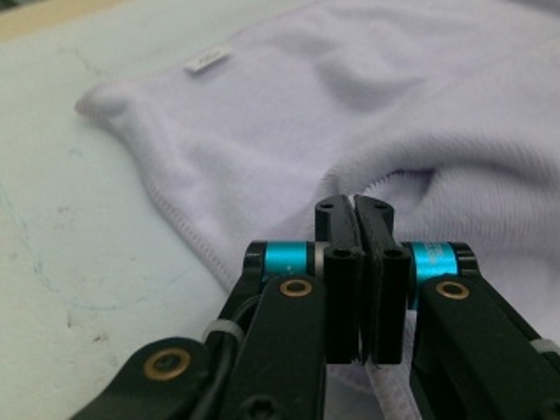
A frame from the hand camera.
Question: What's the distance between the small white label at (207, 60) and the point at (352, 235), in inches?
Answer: 7.3 in

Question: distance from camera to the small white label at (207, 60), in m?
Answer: 0.236 m

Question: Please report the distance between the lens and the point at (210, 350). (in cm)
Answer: 6.3 cm

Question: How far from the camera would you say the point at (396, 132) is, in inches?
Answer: 5.8 in

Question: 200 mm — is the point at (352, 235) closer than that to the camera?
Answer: yes

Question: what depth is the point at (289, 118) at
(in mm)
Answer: 208 mm

